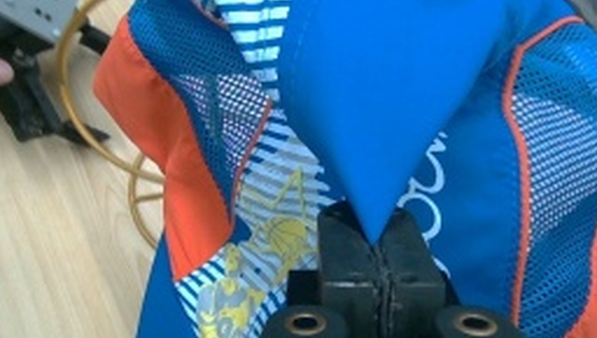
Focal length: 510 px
What's the depth of the spot at pixel (5, 269) in this frame?
(A) 41.6cm
(B) 68.1cm
Answer: A
is the spot at pixel (5, 290) nearer to camera compared to the spot at pixel (556, 87)
(A) Yes
(B) No
Answer: B
Of the spot at pixel (117, 238) and the spot at pixel (299, 162), which one is farther from the camera?
(A) the spot at pixel (117, 238)
(B) the spot at pixel (299, 162)
Answer: A
What's the depth of the spot at pixel (530, 178) in this frame?
(A) 11.3cm
(B) 16.1cm
Answer: A
